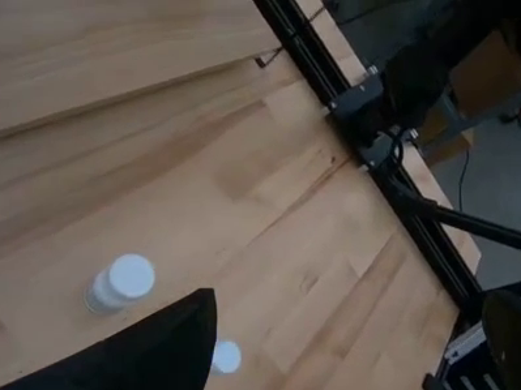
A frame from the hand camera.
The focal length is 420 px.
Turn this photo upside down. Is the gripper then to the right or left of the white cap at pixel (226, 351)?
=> left
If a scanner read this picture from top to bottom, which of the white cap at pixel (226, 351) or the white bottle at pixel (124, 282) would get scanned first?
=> the white bottle
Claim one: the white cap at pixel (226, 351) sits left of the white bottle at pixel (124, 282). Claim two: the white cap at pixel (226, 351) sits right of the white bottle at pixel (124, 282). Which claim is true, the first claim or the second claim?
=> the second claim
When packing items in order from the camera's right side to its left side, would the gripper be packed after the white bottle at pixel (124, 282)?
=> no
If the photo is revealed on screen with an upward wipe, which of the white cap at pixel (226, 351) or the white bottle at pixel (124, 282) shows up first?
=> the white cap
